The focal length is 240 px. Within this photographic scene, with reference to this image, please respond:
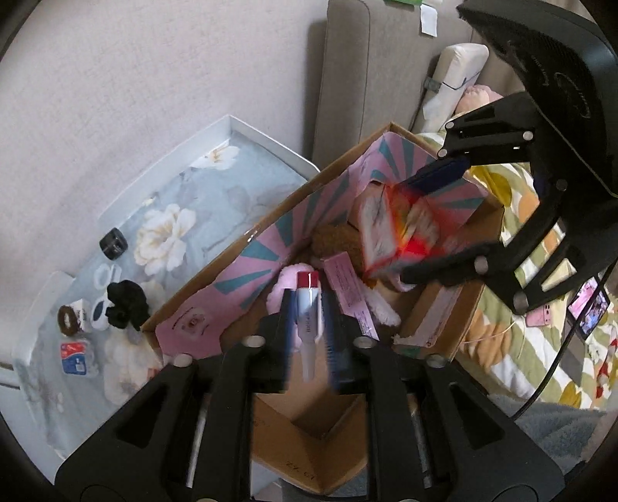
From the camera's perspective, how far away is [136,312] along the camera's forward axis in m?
0.19

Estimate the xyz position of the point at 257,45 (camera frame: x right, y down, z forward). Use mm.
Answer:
(-70, -269, 236)

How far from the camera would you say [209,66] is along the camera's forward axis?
214 millimetres

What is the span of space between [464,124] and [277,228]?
0.16 meters

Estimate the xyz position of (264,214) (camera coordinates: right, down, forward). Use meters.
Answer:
(-0.052, -0.033, 0.273)

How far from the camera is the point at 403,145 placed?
0.774 ft

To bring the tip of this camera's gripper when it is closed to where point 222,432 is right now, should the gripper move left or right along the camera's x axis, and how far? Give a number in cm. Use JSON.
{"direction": "left", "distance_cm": 2.1}

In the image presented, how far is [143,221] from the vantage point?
0.855ft

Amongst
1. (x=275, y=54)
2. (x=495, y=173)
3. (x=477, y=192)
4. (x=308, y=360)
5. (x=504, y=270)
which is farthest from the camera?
(x=495, y=173)

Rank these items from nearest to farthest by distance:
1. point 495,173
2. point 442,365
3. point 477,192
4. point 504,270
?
point 442,365 < point 504,270 < point 477,192 < point 495,173

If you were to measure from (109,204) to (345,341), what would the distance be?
32.0 cm

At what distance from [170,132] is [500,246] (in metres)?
0.34

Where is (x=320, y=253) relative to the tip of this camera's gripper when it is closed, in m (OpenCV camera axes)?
(0.011, -0.024, 0.103)

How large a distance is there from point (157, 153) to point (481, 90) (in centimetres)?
107.1

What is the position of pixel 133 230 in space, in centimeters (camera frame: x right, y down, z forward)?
(-23.5, -1.6, 25.4)

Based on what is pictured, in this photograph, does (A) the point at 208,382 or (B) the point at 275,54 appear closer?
(A) the point at 208,382

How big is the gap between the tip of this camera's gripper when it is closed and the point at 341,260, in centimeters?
10.0

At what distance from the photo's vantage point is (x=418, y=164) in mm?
237

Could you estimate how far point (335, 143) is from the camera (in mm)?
465

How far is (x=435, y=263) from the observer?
0.11m

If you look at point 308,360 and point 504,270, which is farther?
point 308,360

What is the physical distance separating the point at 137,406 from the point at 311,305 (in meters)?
0.09

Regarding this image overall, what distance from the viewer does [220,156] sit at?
0.31m

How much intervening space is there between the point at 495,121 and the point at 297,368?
0.841ft

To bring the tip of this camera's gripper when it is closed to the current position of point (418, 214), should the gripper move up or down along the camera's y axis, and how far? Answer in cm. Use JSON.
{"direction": "up", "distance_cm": 5.3}

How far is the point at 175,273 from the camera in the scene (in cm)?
23.4
